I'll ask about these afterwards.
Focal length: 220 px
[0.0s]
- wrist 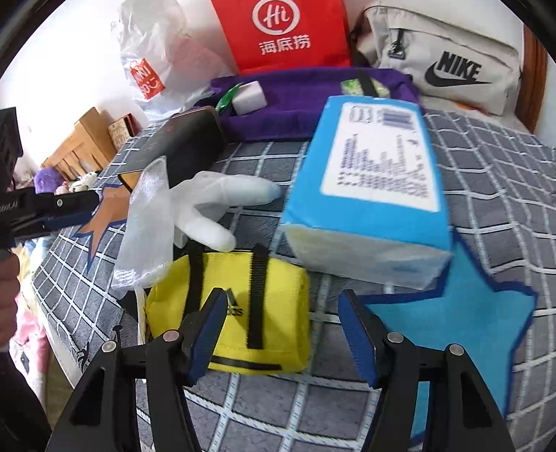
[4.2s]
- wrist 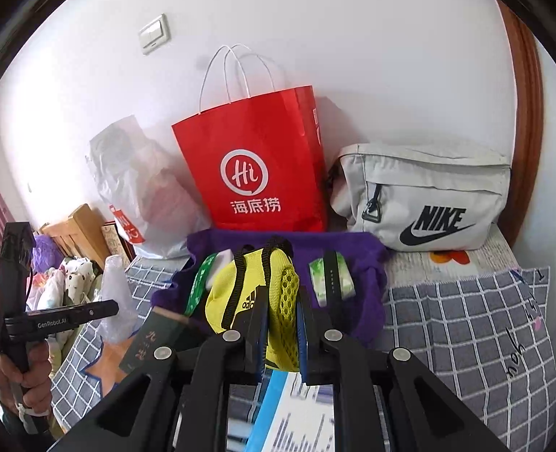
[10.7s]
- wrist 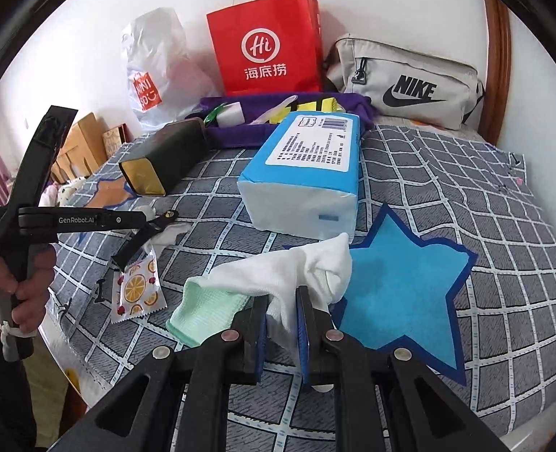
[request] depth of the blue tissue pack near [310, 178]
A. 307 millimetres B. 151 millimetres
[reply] B
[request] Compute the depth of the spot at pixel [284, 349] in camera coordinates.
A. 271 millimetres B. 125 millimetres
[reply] B
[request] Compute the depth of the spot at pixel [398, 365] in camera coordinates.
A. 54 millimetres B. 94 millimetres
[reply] A
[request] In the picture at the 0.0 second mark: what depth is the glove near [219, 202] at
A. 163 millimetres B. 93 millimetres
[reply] A
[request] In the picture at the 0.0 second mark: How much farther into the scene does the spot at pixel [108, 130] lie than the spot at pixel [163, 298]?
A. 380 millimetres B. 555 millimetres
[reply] B
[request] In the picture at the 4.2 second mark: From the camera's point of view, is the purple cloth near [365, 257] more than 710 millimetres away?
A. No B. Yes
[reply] A
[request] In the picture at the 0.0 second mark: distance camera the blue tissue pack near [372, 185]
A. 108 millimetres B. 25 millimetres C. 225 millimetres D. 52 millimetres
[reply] A
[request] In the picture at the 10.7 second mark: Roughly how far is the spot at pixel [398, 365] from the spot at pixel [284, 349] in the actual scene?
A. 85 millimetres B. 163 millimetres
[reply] A
